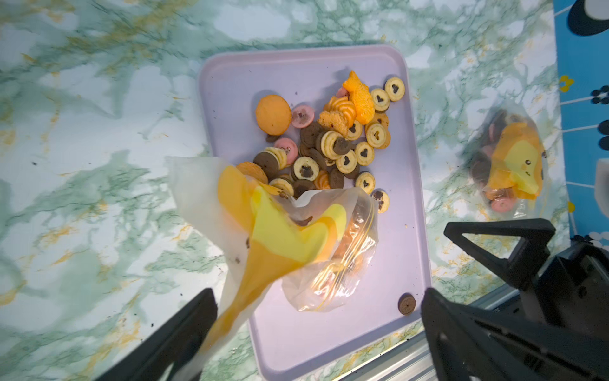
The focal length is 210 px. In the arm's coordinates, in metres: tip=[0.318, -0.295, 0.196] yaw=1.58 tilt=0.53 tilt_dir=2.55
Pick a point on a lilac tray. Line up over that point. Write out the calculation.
Lilac tray: pixel (299, 340)
Where the gripper would land: (268, 217)
Offset right in the picture ~ 0.039 m
Offset up in the picture ~ -0.160 m
Picture right, in the arm's axes = (cos(yaw), sin(yaw)) = (cos(1.58), sin(1.58)) = (-0.009, 1.000)
Picture up, in the arm's axes = (-sin(yaw), cos(yaw)) = (-1.000, -0.009)
Move = offset right * picture right + offset up * picture up = 0.039 * (-0.009, 1.000) + (-0.160) * (-1.000, -0.009) = (0.160, 0.040) m
Target = tip + move = (0.318, -0.295) + (0.160, 0.040) = (0.478, -0.255) m
Distance to move = sqrt(0.160**2 + 0.040**2) = 0.165 m
Already lined up (within 0.02 m)? 0.165 >= 0.02, so no
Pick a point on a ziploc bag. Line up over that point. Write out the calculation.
Ziploc bag: pixel (508, 165)
Where the gripper would land: (268, 217)
Offset right in the picture ~ 0.346 m
Offset up in the picture ~ 0.058 m
Picture right, in the arm's axes = (cos(yaw), sin(yaw)) = (cos(1.58), sin(1.58)) = (-0.009, 1.000)
Picture up, in the arm's axes = (-sin(yaw), cos(yaw)) = (-1.000, -0.009)
Move = offset right * picture right + offset up * picture up = 0.346 * (-0.009, 1.000) + 0.058 * (-1.000, -0.009) = (-0.061, 0.345) m
Target = tip + move = (0.318, -0.295) + (-0.061, 0.345) = (0.257, 0.050) m
Distance to move = sqrt((-0.061)**2 + 0.345**2) = 0.350 m
Already lined up (within 0.02 m)? 0.350 >= 0.02, so no
